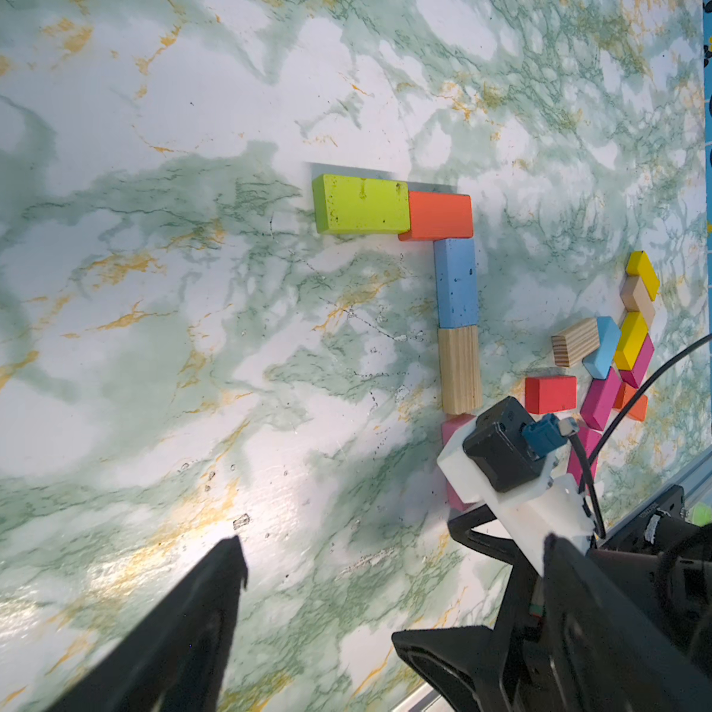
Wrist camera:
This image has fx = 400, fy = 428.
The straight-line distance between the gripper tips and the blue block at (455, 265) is 9 inches.
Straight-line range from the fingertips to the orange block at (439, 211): 9 inches.
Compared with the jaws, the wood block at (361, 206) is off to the left.
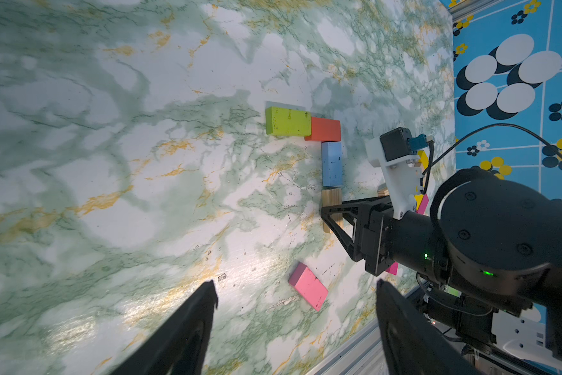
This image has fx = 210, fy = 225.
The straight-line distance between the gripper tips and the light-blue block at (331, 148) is 9 inches.
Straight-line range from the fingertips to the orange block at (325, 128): 9 inches.
